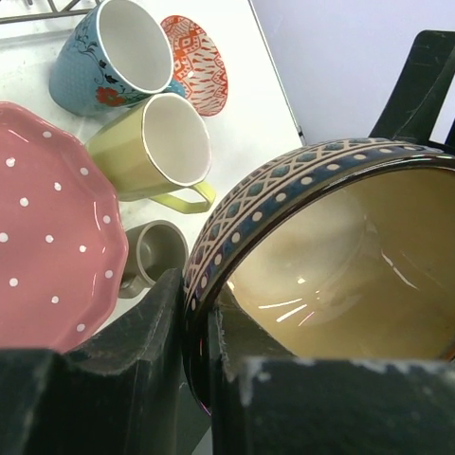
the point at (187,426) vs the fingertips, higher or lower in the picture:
lower
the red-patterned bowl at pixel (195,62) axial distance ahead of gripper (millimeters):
412
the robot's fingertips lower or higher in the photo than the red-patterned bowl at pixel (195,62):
lower
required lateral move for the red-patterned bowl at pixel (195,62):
left
